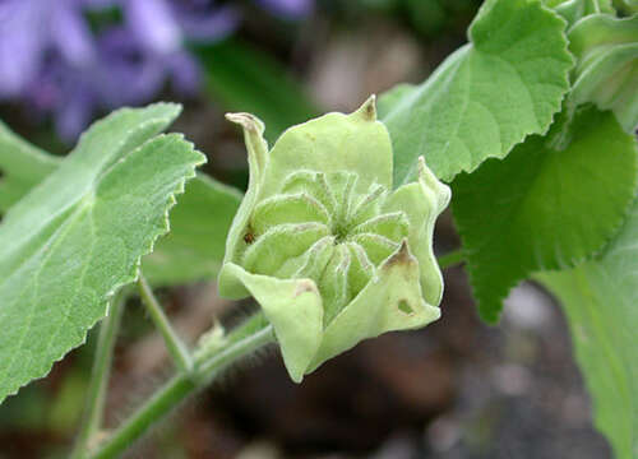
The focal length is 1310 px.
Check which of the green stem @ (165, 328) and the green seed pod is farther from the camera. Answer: The green stem
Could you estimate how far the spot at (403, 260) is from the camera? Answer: 10.2 centimetres
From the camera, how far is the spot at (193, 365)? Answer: 13.2 centimetres
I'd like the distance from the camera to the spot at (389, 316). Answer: 10.4 centimetres
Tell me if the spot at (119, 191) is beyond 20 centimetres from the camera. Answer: Nope
